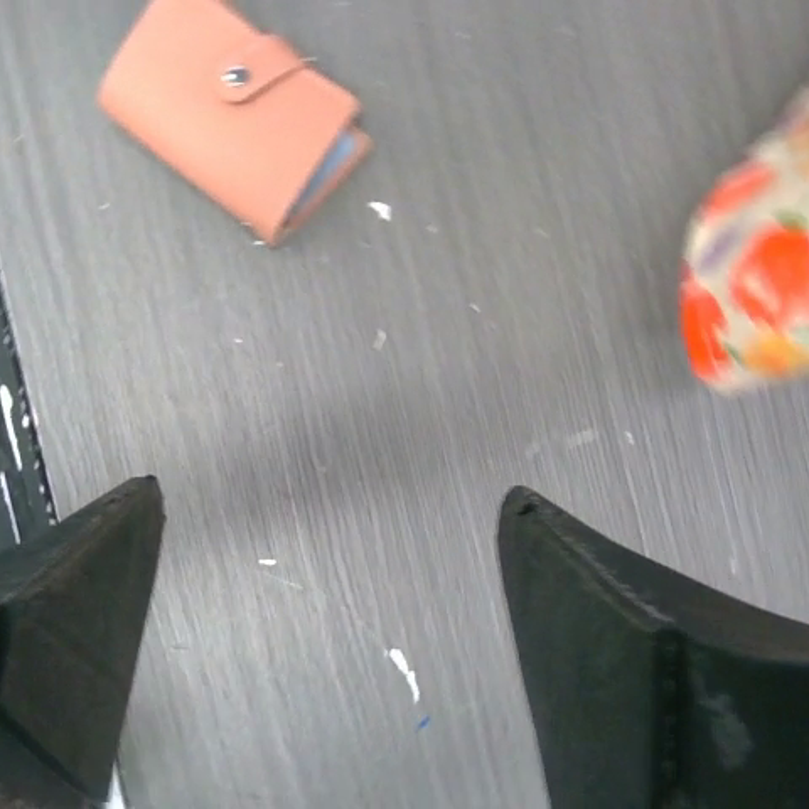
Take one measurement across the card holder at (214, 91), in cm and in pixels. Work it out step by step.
Actual span ≈ 7.7 cm
Edge pixels: (182, 174), (286, 43)
Apparent span = √((286 - 182)² + (174 - 43)²) = 167 px
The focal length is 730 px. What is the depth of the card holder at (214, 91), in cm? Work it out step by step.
Depth = focal length × actual span / apparent span = 730 × 7.7 / 167 = 33.7 cm
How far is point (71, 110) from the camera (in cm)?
35.9
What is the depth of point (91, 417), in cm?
36.2
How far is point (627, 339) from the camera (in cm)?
37.4
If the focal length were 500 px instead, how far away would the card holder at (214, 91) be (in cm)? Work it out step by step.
Depth = focal length × actual span / apparent span = 500 × 7.7 / 167 = 23.1 cm
